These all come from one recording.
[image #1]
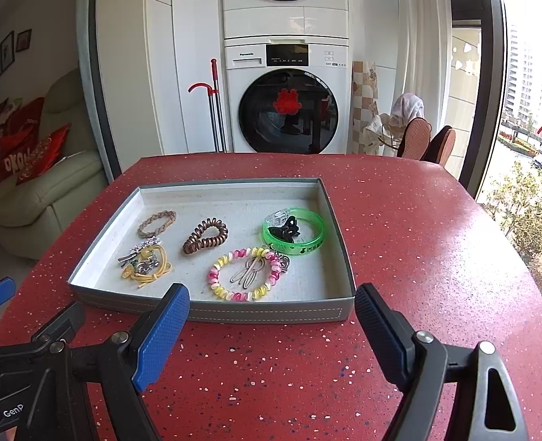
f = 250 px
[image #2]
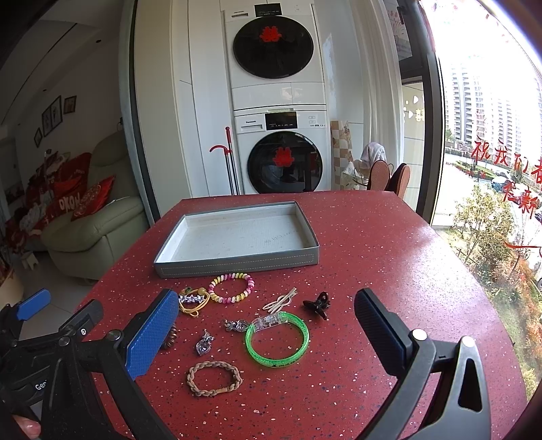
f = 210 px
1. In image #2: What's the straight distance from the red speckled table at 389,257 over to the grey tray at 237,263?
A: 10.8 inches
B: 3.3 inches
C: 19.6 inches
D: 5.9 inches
A
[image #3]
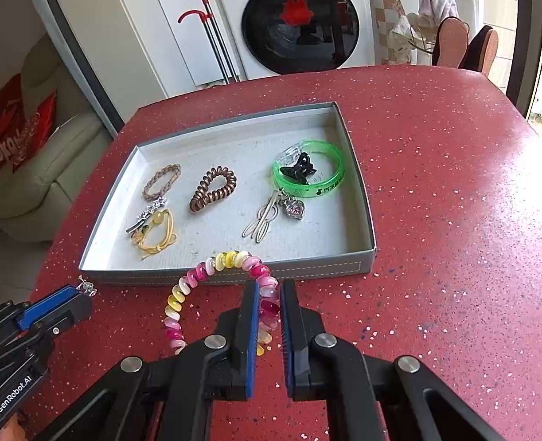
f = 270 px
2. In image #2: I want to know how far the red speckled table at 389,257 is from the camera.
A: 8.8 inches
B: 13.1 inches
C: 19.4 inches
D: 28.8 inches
B
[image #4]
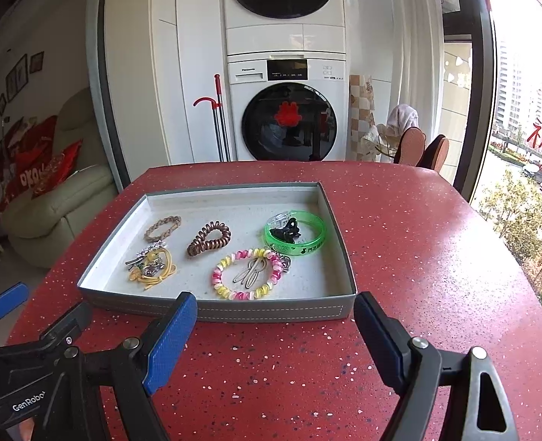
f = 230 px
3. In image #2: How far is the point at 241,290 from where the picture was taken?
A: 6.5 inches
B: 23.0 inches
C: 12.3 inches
C
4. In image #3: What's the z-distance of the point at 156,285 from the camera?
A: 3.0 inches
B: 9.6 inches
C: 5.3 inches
B
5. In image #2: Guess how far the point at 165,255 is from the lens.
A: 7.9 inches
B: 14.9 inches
B
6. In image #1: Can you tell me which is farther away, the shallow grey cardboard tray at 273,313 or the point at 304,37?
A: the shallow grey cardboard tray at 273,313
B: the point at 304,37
B
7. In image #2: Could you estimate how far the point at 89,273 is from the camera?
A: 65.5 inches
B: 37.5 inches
B
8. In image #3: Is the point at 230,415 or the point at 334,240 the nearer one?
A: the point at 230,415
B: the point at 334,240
A
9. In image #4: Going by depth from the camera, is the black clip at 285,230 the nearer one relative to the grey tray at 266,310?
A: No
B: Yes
A
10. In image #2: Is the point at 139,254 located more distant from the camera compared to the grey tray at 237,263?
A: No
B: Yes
B
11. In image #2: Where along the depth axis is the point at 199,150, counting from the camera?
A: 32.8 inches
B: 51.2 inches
B
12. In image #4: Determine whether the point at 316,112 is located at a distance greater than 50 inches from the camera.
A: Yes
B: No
B
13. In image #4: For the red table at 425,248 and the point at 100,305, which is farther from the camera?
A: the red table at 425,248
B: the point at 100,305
A
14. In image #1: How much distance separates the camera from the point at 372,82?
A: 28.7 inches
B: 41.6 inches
B
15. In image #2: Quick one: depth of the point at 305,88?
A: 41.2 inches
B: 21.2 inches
A
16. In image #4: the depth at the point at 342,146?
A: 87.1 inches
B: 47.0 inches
B
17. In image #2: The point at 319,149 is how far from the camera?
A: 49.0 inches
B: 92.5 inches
A
